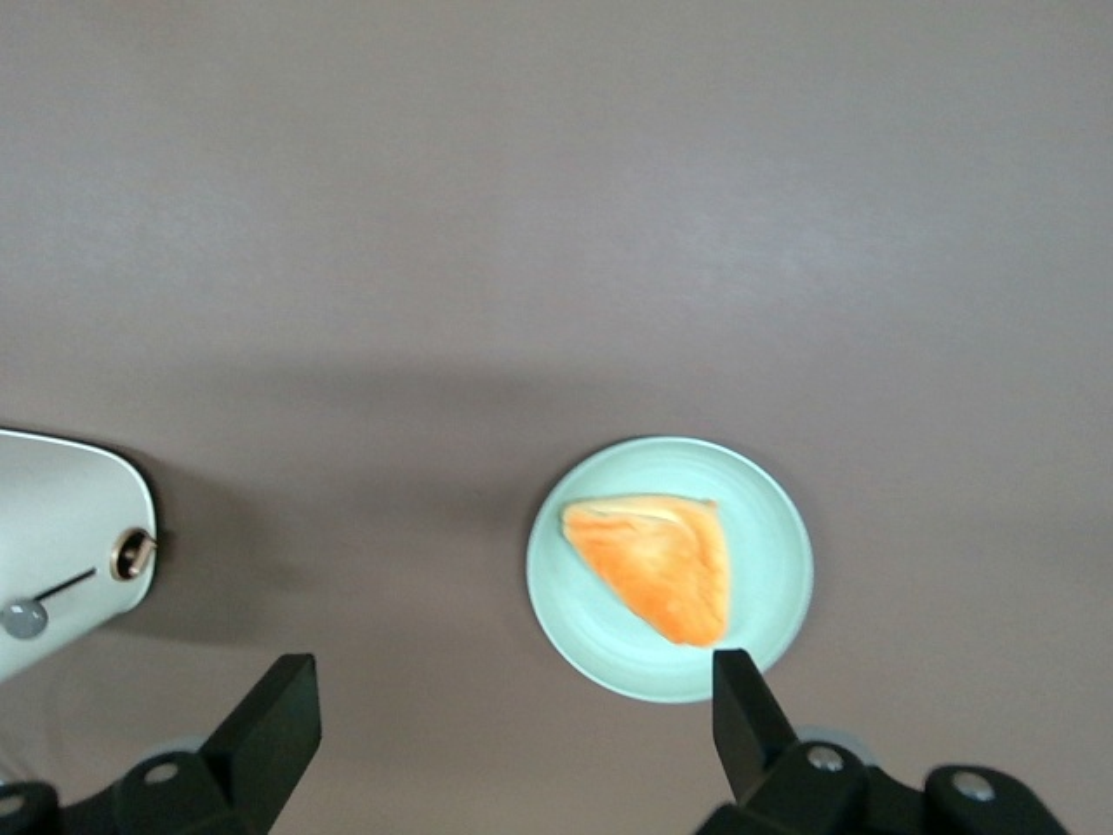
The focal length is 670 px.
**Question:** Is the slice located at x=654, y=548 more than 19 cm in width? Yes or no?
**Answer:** No.

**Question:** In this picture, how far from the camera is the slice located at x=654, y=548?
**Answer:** 46 cm.

